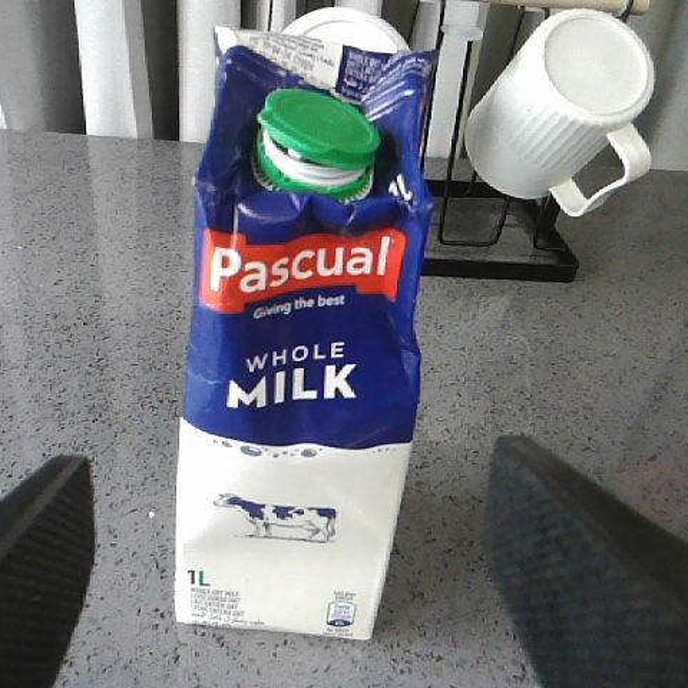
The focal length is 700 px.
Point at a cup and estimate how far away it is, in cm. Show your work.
Pixel: (568, 99)
Endpoints: (507, 65), (644, 173)
Span in pixels = sqrt((644 - 507)^2 + (173 - 65)^2) = 174 px
Real span ≈ 10.1 cm
Depth = focal length * real span / span in pixels = 700 * 10.1 / 174 = 40.6 cm
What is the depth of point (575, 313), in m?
0.46
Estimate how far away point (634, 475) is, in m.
0.35
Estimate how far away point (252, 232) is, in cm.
16.6
